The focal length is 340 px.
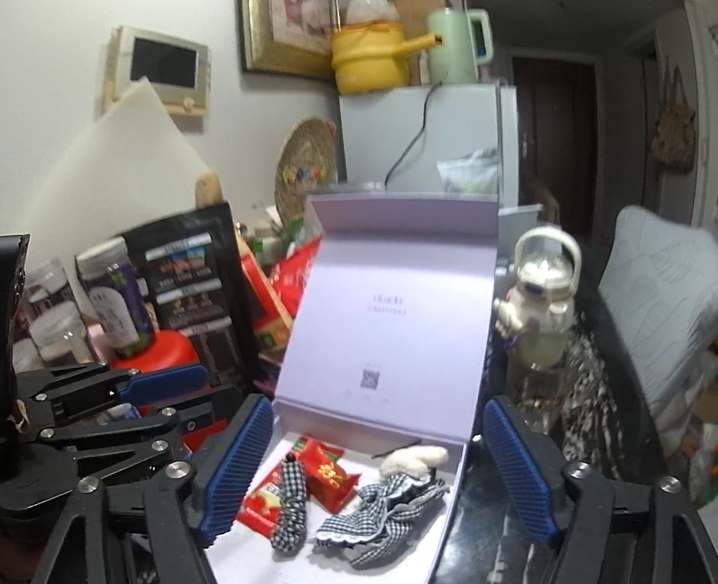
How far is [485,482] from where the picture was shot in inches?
11.98

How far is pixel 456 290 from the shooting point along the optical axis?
0.36 m

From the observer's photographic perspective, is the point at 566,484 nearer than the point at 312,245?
Yes

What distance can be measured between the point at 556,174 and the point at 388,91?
3105mm

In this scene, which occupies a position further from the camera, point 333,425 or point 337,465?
point 333,425

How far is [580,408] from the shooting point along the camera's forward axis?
0.37 m

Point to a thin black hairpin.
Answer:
[400, 450]

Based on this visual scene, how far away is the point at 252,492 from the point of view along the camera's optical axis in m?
0.31

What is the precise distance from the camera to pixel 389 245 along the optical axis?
0.41 metres

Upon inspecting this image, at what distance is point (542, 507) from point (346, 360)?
0.31 meters

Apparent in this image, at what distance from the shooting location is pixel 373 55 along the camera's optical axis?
0.78 metres

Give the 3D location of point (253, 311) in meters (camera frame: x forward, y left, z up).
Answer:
(0.412, 0.131, -0.023)

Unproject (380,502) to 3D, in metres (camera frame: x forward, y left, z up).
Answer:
(0.243, -0.015, -0.171)

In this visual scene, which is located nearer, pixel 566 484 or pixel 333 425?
pixel 566 484

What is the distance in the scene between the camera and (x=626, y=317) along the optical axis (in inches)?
20.70

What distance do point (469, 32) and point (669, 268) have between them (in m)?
0.79

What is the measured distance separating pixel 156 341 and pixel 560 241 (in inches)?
19.68

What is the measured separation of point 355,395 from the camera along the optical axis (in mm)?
349
